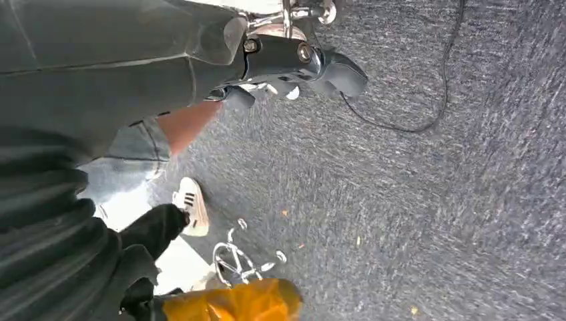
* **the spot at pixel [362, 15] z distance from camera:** 63.4 cm.
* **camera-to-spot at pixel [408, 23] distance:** 57.8 cm.
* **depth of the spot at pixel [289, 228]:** 105.0 cm.
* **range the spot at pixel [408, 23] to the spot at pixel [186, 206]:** 122.4 cm.
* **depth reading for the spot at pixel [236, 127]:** 105.9 cm.
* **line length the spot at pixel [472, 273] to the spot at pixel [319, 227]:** 42.6 cm.
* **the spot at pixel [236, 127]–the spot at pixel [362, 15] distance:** 58.1 cm.
